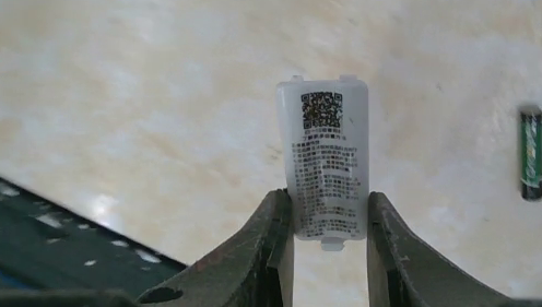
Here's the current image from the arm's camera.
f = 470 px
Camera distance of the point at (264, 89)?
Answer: 0.236 meters.
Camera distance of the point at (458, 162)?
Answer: 0.219 meters.
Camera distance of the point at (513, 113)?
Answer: 0.204 meters.
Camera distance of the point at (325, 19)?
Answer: 0.216 meters.
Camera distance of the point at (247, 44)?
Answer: 0.231 meters.
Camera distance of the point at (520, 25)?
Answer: 0.190 meters.
